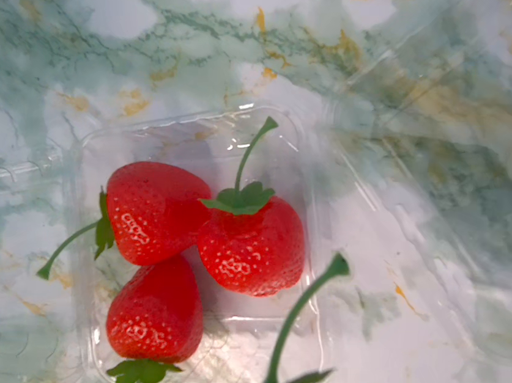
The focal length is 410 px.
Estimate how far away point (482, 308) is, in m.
0.154
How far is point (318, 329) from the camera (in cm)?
17.1
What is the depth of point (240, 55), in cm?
17.8
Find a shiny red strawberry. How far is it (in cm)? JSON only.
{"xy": [154, 313], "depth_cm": 16.2}
